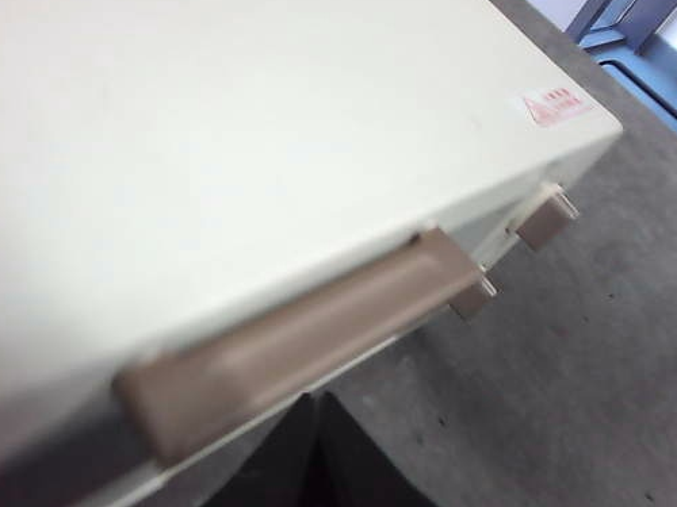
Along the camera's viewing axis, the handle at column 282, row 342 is 178 mm out.
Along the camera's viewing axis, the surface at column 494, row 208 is 279 mm out.
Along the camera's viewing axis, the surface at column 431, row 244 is 229 mm out.
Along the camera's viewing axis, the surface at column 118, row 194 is 172 mm out.
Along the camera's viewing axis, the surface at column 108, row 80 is 196 mm out.
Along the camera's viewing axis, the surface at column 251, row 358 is 171 mm out.
